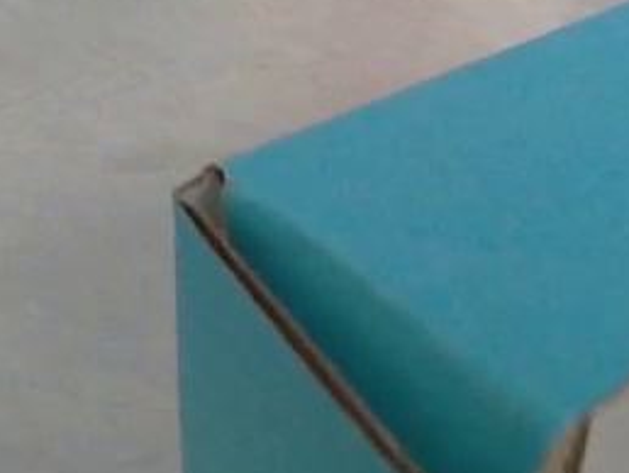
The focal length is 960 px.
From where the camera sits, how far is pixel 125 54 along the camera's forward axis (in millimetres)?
295

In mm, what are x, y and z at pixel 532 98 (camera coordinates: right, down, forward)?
(16, -10, 70)

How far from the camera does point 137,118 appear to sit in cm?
27.4

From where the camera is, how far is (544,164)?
64 mm

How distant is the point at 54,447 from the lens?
18.7 centimetres

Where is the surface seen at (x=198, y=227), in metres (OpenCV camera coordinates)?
(-0.008, 0.000, 0.063)

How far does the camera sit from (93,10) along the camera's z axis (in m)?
0.310

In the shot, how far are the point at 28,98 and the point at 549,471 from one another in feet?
0.799

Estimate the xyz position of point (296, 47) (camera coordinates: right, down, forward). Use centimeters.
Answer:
(-0.6, -6.1, 32.1)

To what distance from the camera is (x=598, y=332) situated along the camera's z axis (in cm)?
5.3

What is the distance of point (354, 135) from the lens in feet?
0.217

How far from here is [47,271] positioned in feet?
0.729

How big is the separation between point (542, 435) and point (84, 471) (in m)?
0.153

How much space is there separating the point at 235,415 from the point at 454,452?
21 mm

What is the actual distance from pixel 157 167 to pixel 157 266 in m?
0.038

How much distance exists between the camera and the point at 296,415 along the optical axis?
0.061 metres
